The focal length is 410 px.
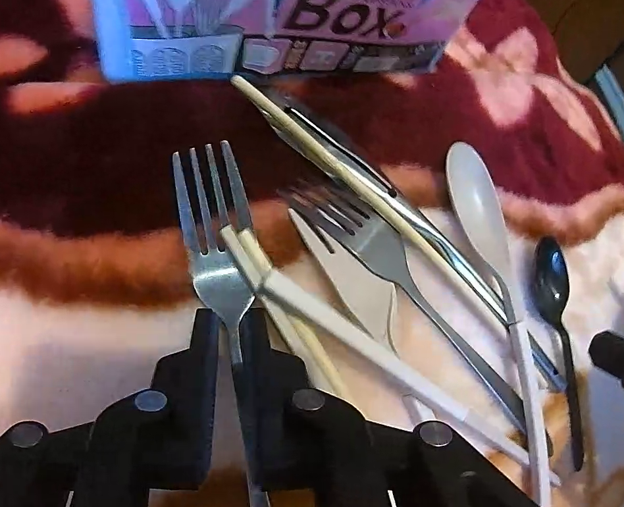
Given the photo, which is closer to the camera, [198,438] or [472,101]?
[198,438]

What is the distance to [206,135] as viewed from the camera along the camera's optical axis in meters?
0.146

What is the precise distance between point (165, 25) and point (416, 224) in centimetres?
12.1

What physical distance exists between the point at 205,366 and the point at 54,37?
179 mm

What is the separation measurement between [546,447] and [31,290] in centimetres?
20.5

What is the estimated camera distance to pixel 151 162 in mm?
135

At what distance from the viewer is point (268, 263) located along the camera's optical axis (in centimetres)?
12.8

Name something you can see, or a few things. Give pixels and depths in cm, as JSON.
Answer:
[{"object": "metal fork", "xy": [222, 284], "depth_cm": 12.5}]

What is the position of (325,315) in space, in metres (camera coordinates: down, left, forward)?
(0.020, -0.005, 0.130)

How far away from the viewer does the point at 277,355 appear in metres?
0.101

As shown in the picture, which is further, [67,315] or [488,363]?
[488,363]

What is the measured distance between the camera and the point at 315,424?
0.248 ft

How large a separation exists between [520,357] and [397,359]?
0.194 feet

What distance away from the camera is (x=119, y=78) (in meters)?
0.148

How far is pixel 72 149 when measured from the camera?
12.6cm

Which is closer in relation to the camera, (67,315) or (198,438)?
(198,438)

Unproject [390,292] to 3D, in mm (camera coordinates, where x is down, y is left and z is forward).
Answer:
(14, -29, 145)

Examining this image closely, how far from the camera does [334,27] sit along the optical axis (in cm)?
14.8
